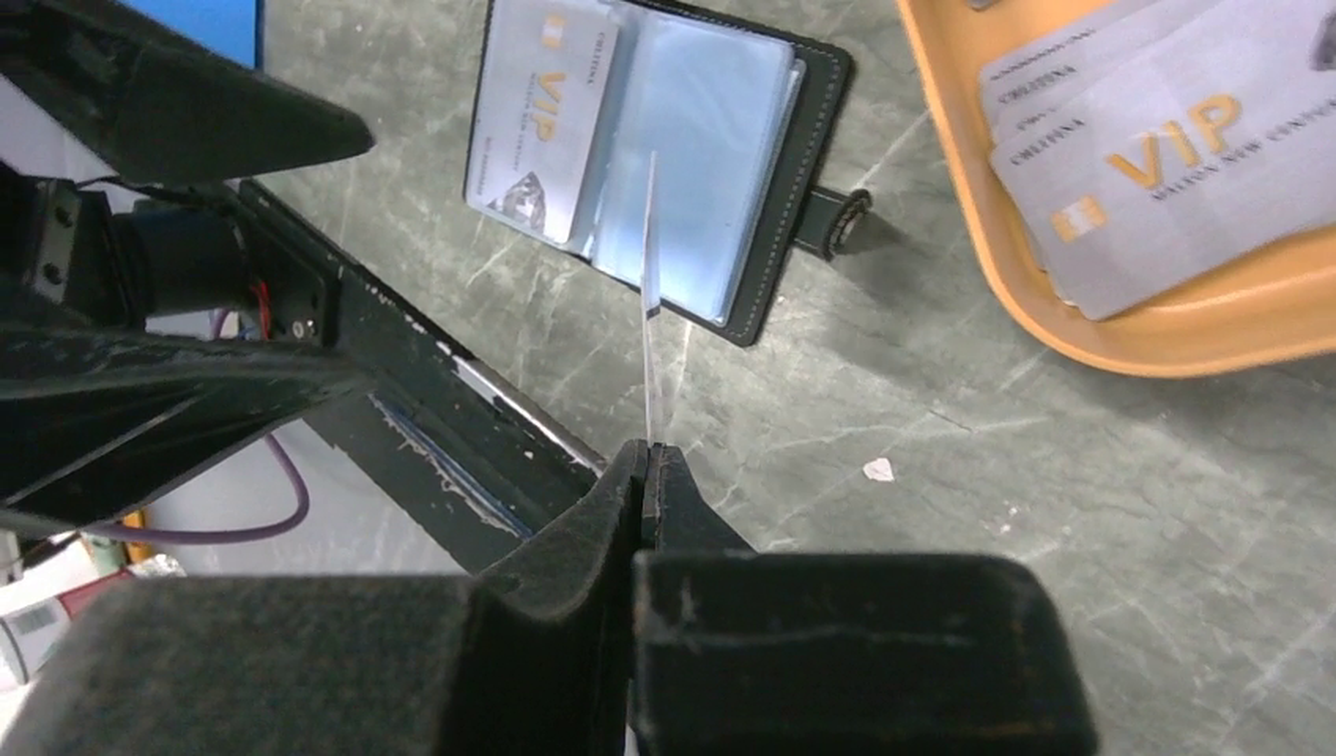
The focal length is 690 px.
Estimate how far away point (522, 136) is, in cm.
27.5
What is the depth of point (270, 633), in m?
0.032
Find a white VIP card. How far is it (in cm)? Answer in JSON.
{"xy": [1176, 169], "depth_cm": 16.4}
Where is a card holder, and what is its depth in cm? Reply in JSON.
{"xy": [711, 90], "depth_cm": 22.9}
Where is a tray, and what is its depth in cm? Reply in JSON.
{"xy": [1245, 318], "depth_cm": 16.0}
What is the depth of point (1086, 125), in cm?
17.2
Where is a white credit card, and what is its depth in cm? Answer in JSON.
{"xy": [549, 38], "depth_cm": 25.8}
